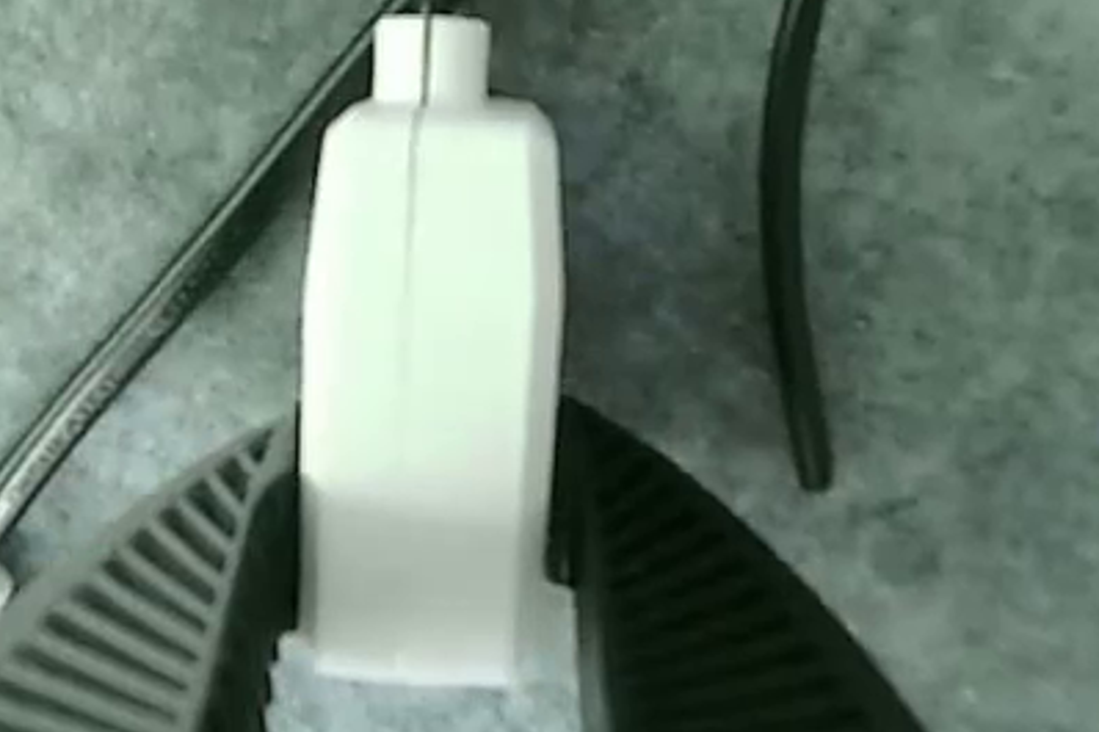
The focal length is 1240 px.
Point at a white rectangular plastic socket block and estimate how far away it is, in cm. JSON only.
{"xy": [426, 338], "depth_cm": 10.2}
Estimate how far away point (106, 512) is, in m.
0.137
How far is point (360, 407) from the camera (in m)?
0.103
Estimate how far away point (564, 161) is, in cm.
12.3
